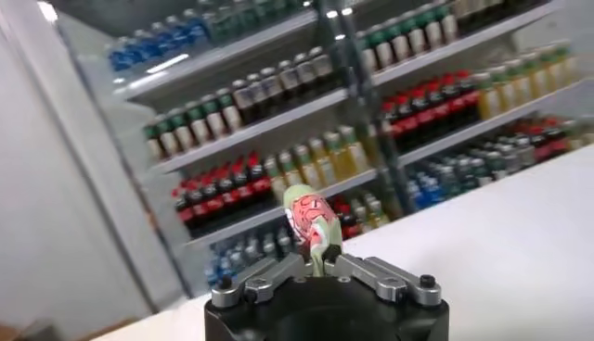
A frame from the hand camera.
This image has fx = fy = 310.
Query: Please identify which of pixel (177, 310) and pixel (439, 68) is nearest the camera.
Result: Pixel (177, 310)
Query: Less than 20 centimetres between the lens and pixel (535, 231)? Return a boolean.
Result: False
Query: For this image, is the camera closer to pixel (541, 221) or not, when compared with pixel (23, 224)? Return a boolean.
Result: True
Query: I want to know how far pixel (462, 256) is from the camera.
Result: 43.3 centimetres
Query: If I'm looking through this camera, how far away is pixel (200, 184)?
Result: 133.7 centimetres
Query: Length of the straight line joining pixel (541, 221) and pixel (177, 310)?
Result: 64.1 centimetres
